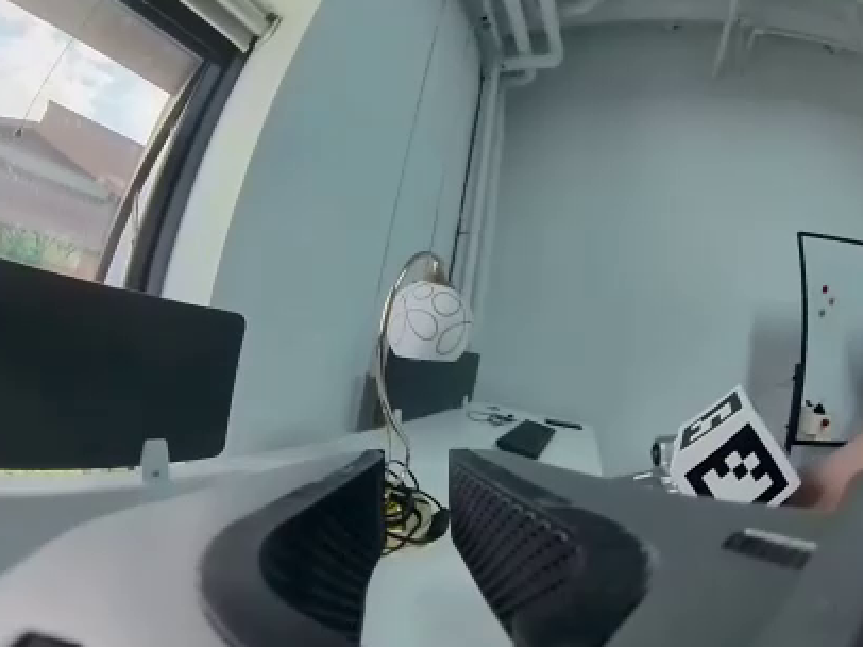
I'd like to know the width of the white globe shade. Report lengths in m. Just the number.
0.114
